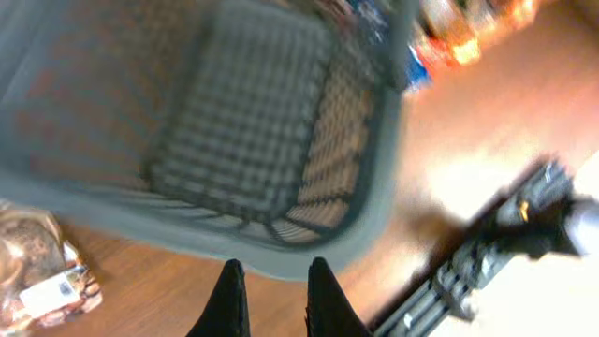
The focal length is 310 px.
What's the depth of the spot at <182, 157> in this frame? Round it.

About 18 inches from the camera.

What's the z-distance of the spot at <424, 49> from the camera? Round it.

21 inches or so.

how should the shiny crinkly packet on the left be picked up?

gently, without squeezing it hard

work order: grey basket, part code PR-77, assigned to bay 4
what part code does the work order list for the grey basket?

the part code listed is PR-77.

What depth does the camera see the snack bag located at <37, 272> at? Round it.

It's about 15 inches away.

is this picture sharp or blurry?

it's pretty blurry, with soft edges across most of the scene.

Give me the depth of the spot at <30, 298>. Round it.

About 14 inches from the camera.

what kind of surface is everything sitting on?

it's a brownish-orange surface that looks like a tabletop.

